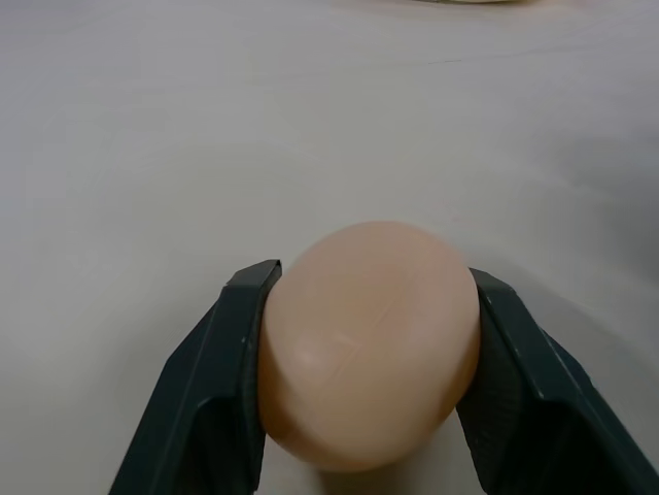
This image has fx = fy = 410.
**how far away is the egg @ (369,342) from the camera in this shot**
The egg @ (369,342) sits 64mm from the camera.

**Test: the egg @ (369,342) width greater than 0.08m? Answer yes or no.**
no

